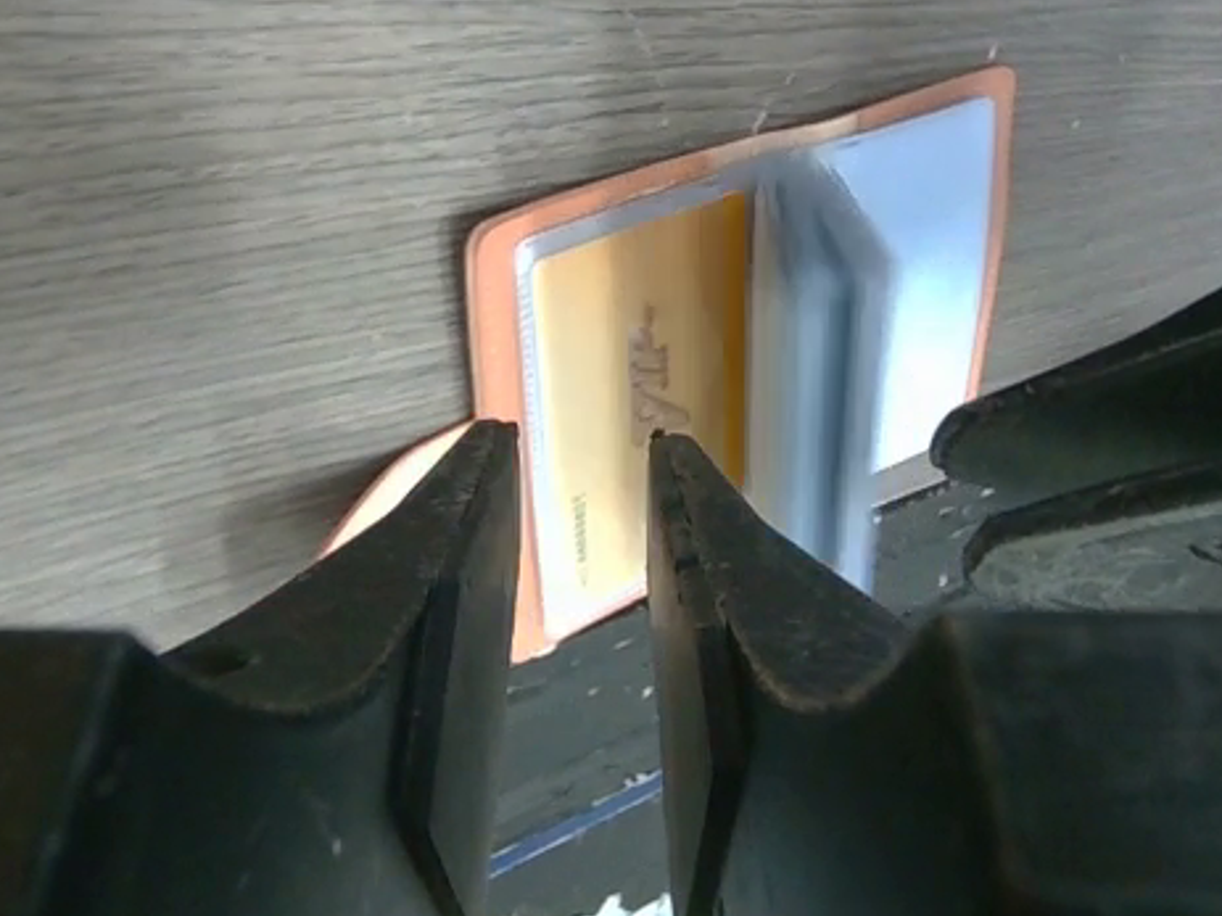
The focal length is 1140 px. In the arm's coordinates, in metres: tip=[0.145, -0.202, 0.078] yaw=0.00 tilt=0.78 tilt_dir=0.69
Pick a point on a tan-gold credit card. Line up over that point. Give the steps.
Tan-gold credit card: pixel (640, 294)
Where the gripper would land: (347, 296)
Gap right in the image ~ 0.063 m
Gap up in the image ~ -0.015 m
Image right, in the arm's axes = (cos(yaw), sin(yaw)) = (cos(0.00), sin(0.00)) = (1.000, 0.000)
Image up, in the arm's axes = (-sin(yaw), cos(yaw)) = (0.000, 1.000)
Move = gap right * image right + gap up * image up = 0.063 * (1.000, 0.000) + (-0.015) * (0.000, 1.000) = (0.063, -0.015) m
Goal = tip + move = (0.145, -0.202) + (0.063, -0.015) = (0.208, -0.217) m
Distance to move = sqrt(0.063**2 + (-0.015)**2) = 0.065 m
Lined up before moving (within 0.02 m)? 0.065 >= 0.02, so no
